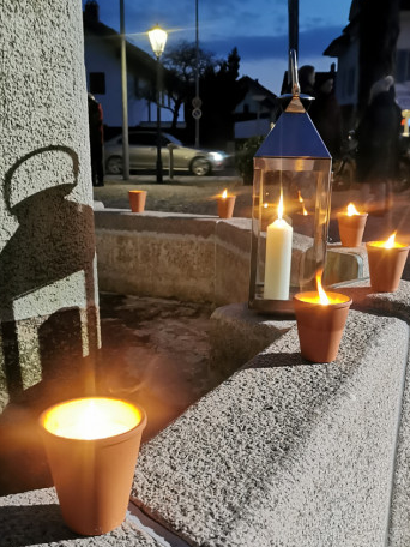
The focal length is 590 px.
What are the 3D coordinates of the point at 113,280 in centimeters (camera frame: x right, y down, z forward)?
(-78, 6, 506)

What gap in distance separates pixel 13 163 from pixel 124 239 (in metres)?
2.54

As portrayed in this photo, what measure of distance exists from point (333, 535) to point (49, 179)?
1.81m

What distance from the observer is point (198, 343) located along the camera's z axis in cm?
367

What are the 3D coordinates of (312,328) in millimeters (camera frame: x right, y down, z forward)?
(286, 146, 1578)

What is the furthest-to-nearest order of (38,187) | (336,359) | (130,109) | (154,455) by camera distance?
(130,109), (38,187), (336,359), (154,455)

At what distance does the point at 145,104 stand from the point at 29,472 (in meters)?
40.3

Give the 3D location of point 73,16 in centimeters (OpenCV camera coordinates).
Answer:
(-53, -103, 248)

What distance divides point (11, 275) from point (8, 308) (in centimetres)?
14

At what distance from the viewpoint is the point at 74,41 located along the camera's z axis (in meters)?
2.49

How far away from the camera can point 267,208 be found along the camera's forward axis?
9.21 ft

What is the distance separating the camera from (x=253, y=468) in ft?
3.53

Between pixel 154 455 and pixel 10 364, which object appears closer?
pixel 154 455

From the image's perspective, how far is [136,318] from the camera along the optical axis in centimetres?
427

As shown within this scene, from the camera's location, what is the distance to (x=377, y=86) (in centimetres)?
797

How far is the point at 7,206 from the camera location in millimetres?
2373

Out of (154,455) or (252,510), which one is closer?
(252,510)

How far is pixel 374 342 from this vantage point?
166 cm

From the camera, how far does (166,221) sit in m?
4.71

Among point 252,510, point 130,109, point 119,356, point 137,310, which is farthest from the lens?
point 130,109

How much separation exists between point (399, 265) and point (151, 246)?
9.78ft

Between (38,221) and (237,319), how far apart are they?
2.99 feet

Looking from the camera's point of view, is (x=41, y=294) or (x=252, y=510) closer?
(x=252, y=510)
